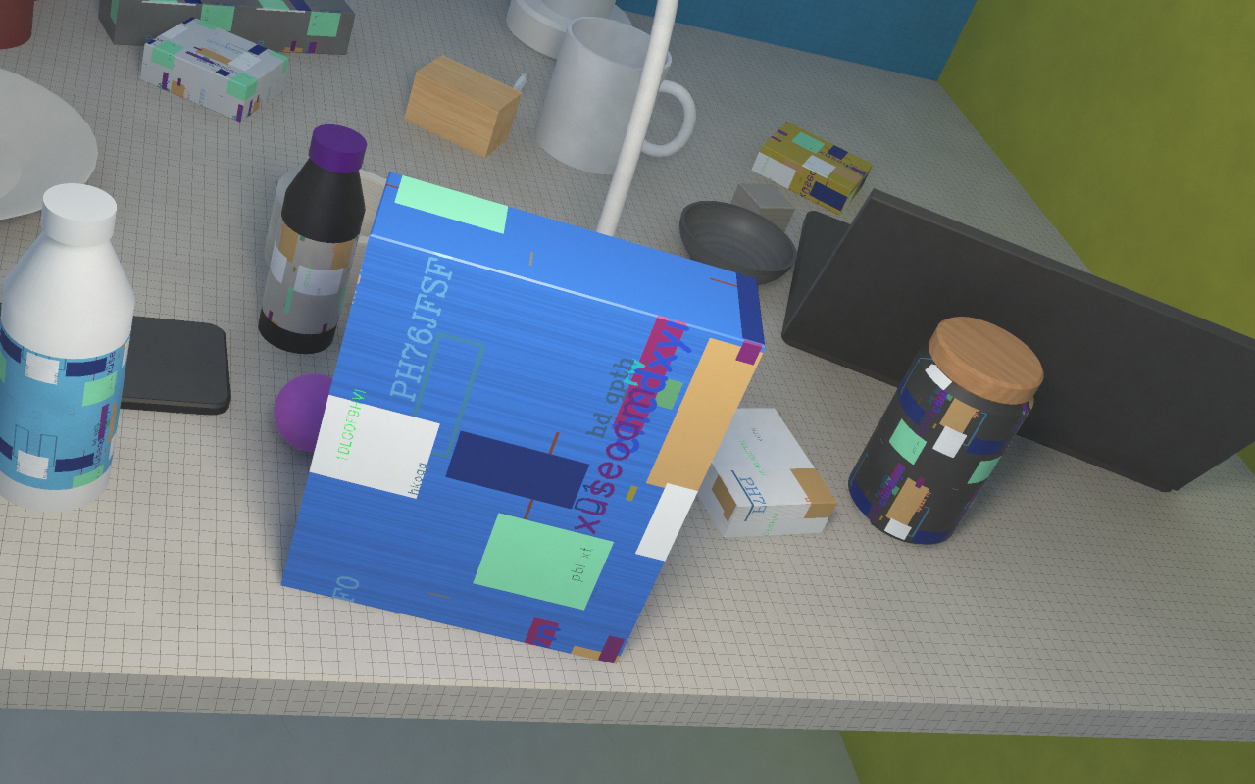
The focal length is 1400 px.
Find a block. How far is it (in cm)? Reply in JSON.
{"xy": [462, 106], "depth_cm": 108.6}
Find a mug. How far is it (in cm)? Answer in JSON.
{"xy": [601, 96], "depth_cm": 110.0}
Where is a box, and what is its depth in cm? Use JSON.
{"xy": [764, 480], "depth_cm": 84.0}
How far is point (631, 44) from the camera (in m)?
1.16
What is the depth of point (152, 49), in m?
1.01
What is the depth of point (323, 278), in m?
0.81
